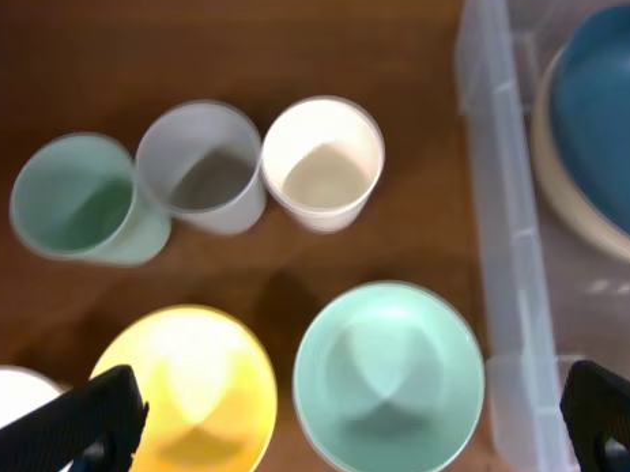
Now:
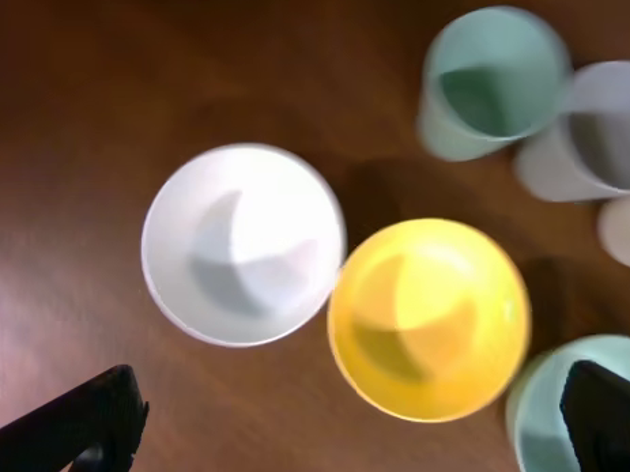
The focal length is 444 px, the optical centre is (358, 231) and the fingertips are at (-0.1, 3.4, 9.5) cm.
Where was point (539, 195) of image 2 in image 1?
[233, 232]
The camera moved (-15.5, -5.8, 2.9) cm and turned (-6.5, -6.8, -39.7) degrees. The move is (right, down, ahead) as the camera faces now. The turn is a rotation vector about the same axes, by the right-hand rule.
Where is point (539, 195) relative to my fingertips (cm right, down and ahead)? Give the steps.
Same point in image 1: (233, 232)
Lens distortion: small
Corrected for the turn = (233, 232) rotated by (6.5, 6.8, 39.7) degrees = (327, 124)
Disparity in x = 327 - 539 = -212 px
Pixels from centre = 327 - 358 = -31 px
Depth = (focal length * move right - pixels from centre * move ahead) / disparity = (444 * (-15.5) - (-31) * 2.9) / (-212) = (-6882 - (-89.9)) / (-212) = -6792.1 / (-212) = 32.0 cm
Right of the camera ≈ 13.2 cm
Down from the camera ≈ -2.6 cm
From the fingertips = (right, down, depth) - fingertips = (13.2, -2.6, 32.0) - (-0.1, 3.4, 9.5) = (13.3, -6.0, 22.5) cm
Is that point where the fingertips would close? no
